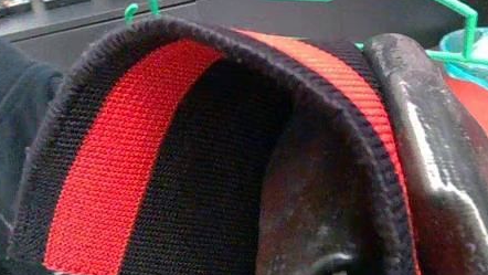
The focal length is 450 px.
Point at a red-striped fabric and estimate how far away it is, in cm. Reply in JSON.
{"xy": [104, 190], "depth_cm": 7.9}
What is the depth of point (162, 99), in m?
0.08
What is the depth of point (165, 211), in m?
0.09
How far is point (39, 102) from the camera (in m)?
0.26
